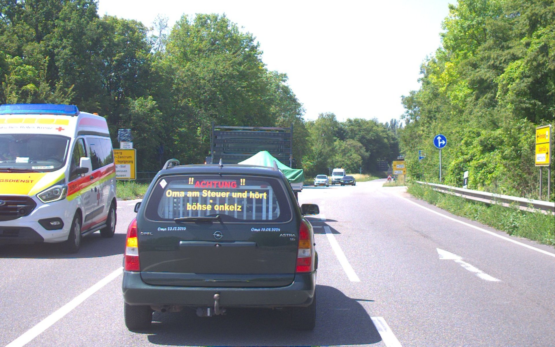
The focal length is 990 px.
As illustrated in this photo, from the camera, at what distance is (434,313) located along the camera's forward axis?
10.1m

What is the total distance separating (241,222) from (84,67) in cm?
6106

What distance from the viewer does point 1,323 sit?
901cm

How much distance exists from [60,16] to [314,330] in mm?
62621

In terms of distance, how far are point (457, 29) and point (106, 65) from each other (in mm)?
28248

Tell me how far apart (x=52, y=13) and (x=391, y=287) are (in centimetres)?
5998

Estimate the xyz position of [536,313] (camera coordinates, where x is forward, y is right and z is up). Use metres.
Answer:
(9.93, 2.61, -1.43)

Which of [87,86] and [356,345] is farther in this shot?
[87,86]

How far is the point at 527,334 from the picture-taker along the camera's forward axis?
8789mm

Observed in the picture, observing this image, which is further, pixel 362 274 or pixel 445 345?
pixel 362 274

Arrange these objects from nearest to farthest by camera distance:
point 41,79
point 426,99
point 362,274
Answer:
point 362,274, point 41,79, point 426,99

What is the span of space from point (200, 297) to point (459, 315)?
3.19 m

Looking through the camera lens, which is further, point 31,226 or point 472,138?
point 472,138

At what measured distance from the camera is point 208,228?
788 cm

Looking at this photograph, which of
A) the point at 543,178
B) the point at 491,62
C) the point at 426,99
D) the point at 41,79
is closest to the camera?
the point at 543,178

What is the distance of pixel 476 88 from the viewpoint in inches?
2104

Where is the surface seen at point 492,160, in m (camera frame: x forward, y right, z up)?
(40.99, 9.00, 0.37)

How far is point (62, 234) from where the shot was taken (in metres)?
15.4

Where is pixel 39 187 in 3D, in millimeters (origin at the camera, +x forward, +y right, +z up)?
(15439, -3689, -266)

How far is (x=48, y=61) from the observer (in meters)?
66.3

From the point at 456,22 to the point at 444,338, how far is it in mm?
46289

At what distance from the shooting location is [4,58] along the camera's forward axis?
6331 cm

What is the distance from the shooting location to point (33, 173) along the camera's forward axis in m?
15.7
